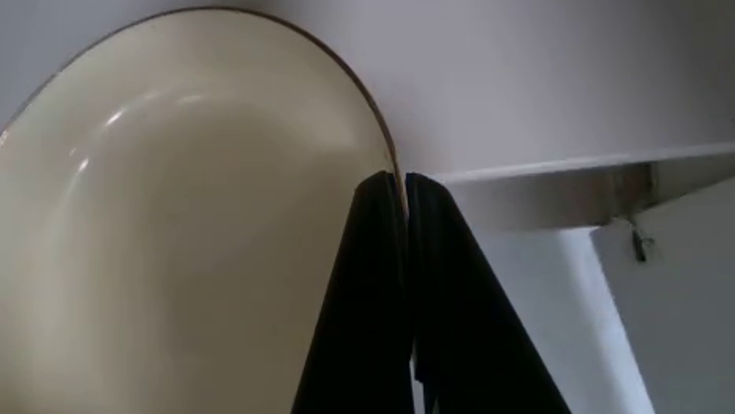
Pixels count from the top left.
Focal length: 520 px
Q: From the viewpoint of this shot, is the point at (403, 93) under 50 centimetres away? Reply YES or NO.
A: YES
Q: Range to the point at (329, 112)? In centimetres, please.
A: 16 centimetres
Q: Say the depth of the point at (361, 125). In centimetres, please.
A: 15 centimetres
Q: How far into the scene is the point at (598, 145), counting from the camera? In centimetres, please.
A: 24 centimetres
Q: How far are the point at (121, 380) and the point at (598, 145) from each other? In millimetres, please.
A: 221 millimetres
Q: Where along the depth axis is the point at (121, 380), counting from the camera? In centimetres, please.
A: 17 centimetres
